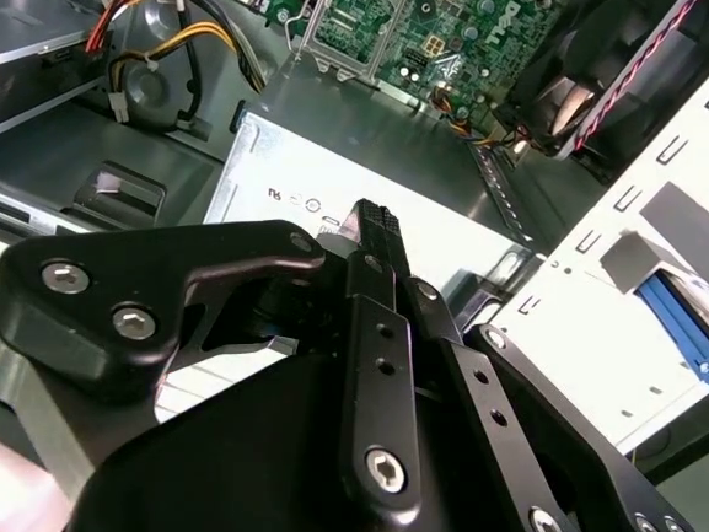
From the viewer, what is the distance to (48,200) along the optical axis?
0.726 ft

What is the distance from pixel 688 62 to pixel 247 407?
19.0 centimetres

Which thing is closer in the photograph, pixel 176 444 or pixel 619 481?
pixel 176 444

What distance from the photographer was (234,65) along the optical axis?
323mm

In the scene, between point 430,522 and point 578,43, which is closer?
point 430,522

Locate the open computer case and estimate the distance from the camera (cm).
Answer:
(637, 192), 18.8 cm

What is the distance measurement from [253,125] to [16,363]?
0.14 m

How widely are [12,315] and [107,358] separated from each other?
0.01 meters

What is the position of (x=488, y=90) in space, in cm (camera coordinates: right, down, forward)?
(8.7, -11.5, 31.7)

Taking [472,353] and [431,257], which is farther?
[431,257]

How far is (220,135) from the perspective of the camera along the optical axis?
13.71 inches

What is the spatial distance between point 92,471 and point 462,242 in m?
0.18

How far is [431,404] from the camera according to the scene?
91 mm

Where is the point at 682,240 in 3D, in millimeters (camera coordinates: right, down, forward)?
(216, -17, 324)

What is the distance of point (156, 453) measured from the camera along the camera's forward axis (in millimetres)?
60

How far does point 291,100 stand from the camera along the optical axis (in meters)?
0.23

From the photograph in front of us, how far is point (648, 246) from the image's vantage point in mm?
370

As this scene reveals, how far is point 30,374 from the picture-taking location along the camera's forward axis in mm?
68
